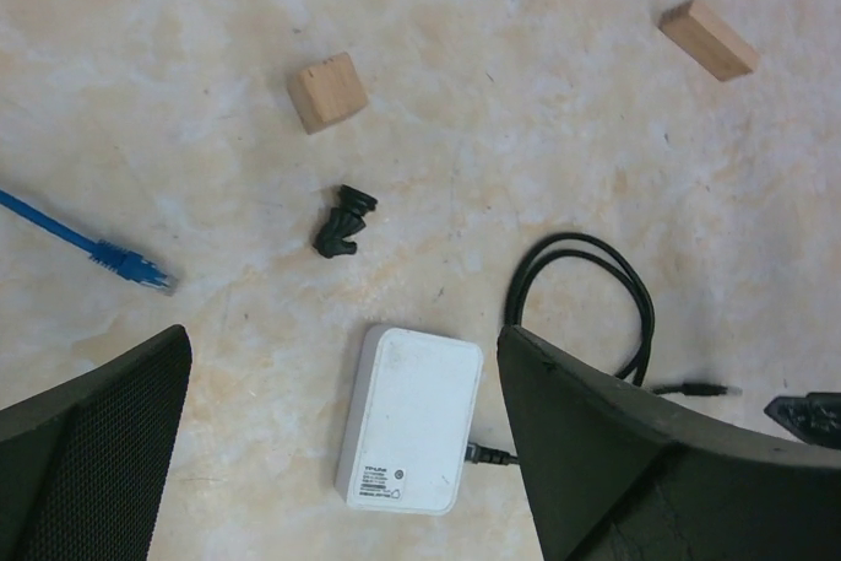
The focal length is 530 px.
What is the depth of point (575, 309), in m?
0.367
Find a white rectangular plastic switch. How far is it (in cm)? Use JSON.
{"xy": [417, 382], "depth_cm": 30.4}
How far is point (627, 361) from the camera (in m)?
0.383
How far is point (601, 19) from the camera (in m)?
0.372
